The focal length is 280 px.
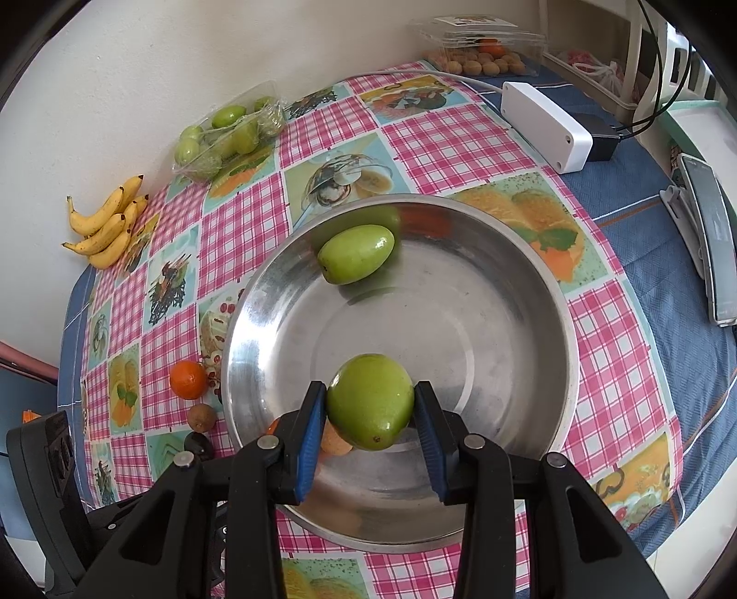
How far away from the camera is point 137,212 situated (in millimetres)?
393

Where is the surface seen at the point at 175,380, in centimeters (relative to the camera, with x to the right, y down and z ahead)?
(-16.9, 5.6, 20.3)

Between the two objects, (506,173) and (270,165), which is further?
(270,165)

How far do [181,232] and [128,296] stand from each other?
146 millimetres

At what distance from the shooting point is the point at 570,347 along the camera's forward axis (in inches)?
5.05

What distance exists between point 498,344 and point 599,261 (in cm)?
11.6

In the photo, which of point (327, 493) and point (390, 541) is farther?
point (327, 493)

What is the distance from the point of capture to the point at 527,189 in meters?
0.200

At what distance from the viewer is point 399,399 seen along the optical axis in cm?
10.3

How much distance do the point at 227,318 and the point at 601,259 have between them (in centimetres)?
33.1

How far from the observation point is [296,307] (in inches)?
8.73

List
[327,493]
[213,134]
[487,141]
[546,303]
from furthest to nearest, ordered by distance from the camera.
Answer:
[213,134], [487,141], [327,493], [546,303]

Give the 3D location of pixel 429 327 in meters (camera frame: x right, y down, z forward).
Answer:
(0.042, 0.007, 0.191)

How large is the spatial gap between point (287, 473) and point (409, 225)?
181mm

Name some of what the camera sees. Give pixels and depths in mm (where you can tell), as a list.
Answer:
- white box [546,127]: 179 mm
- phone [709,240]
- bowl [571,350]: 128 mm
- green fruit [371,401]: 100 mm

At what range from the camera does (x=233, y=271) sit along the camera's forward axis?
262 millimetres

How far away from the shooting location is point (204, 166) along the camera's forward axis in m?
0.307

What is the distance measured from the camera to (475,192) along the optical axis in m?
0.213
